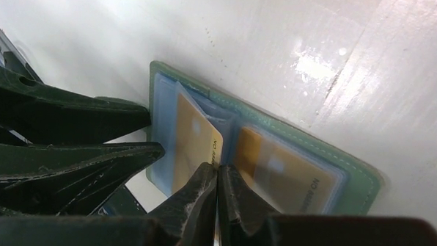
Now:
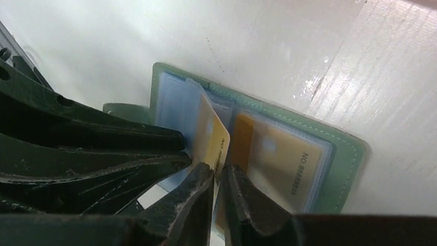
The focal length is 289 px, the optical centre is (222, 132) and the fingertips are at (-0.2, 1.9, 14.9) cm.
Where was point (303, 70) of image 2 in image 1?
[316, 64]
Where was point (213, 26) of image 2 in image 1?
[212, 15]
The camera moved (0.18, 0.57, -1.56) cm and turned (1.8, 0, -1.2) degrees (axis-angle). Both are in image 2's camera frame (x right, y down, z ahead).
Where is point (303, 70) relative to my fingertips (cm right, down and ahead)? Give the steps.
In image 1: (316, 64)
Lens distortion: small
Without the rotation = (316, 64) rotated by (-1.8, 0, 1.2) degrees = (317, 75)
Shift in x = 317 - 303 = 14 px
Pixels from centre = 317 - 222 = 95 px
Depth = (focal length * move right - pixels from centre * move ahead) / shift = (289 * 0.18 - 95 * (-1.56)) / 14 = (52.02 - (-148.2)) / 14 = 200.22 / 14 = 14.3 cm
Right of the camera = (x - centre x) * depth / focal length = (303 - 222) * 14.3 / 289 = 4.0 cm
Down from the camera = (y - centre y) * depth / focal length = (70 - 132) * 14.3 / 289 = -3.1 cm
Offset = (right, down, depth) - fingertips = (4.0, -3.1, 14.3) - (-0.2, 1.9, 14.9) = (4.2, -5.0, -0.6) cm
Would closing now pinch that exact spot? no
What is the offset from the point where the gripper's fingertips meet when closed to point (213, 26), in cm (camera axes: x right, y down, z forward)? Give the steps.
In image 1: (212, 15)
Lens distortion: small
Without the rotation = (212, 15) rotated by (-1.8, 0, 1.2) degrees = (214, 25)
Shift in x = 214 - 213 = 1 px, too small to triangulate
Depth by eye ~ 17.8 cm
Right of the camera = (x - centre x) * depth / focal length = (213 - 222) * 17.8 / 289 = -0.6 cm
Down from the camera = (y - centre y) * depth / focal length = (26 - 132) * 17.8 / 289 = -6.5 cm
Offset = (right, down, depth) - fingertips = (-0.6, -6.5, 17.8) - (-0.2, 1.9, 14.9) = (-0.4, -8.4, 2.9) cm
Would closing now pinch that exact spot? no
